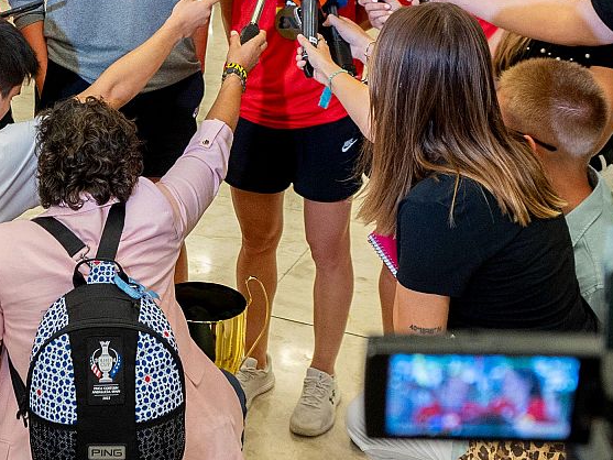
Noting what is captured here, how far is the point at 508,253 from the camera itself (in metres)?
2.38

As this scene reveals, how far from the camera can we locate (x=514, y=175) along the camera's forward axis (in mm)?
2420

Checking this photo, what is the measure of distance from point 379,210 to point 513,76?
549mm

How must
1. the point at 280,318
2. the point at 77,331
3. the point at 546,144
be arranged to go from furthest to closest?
1. the point at 280,318
2. the point at 546,144
3. the point at 77,331

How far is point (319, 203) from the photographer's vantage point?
363 cm

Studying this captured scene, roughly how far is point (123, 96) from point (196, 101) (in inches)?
28.3

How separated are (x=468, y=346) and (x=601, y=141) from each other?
5.88ft

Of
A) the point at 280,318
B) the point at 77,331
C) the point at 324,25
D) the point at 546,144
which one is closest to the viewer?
the point at 77,331

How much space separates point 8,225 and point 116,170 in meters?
0.24

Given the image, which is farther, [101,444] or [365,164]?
[365,164]

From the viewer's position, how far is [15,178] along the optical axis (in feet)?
9.05

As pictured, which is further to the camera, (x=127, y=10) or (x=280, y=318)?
(x=280, y=318)

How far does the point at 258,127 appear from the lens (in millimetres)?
3639

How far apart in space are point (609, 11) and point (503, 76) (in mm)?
278

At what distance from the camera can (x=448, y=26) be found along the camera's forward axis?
2.47 metres

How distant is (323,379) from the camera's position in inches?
148

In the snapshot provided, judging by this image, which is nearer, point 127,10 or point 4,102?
point 4,102

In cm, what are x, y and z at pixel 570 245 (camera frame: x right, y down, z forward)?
(50, 3, 249)

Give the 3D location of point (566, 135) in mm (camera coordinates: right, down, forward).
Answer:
(551, -202, 2761)

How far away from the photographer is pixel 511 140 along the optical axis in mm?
2505

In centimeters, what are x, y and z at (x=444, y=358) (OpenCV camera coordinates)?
(12, 12, 118)

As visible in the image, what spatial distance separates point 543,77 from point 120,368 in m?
1.14

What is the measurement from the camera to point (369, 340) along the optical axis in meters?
1.26
